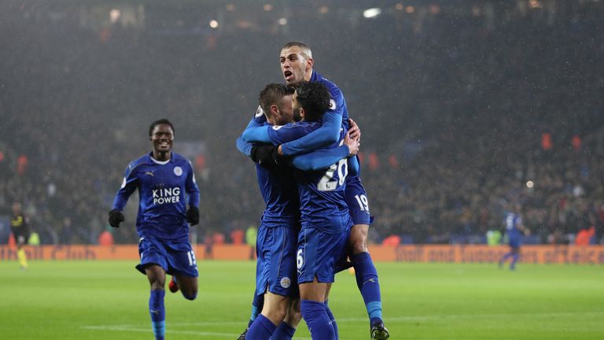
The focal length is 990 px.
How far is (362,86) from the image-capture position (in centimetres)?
4691

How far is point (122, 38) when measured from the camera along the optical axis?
4634 cm

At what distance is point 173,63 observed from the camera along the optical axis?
47.8m

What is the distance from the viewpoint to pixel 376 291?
6809 mm

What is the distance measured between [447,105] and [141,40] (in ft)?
48.8

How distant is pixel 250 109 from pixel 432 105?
8.57 metres

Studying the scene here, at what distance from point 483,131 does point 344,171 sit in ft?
127

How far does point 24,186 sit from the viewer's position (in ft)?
136

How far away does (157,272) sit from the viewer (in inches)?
392

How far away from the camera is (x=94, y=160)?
44.7 m

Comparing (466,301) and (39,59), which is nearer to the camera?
(466,301)

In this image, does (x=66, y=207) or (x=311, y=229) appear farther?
(x=66, y=207)

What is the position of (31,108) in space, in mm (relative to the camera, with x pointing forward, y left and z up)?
(46719, 12730, 2901)

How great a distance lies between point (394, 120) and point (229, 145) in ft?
26.1

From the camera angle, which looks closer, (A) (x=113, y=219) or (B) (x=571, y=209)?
(A) (x=113, y=219)

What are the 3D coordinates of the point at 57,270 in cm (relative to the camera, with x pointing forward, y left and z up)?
(2867, 706, -289)

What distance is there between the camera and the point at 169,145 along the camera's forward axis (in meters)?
10.5

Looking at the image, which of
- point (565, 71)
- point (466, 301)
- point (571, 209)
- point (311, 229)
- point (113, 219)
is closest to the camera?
point (311, 229)

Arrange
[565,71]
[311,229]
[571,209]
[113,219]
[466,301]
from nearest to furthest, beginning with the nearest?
[311,229]
[113,219]
[466,301]
[571,209]
[565,71]

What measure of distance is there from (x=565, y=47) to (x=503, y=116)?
403 cm

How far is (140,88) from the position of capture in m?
47.4

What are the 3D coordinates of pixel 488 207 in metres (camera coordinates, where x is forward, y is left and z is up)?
(39.47, -7.41, -1.48)

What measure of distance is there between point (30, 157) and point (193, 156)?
7.39 metres
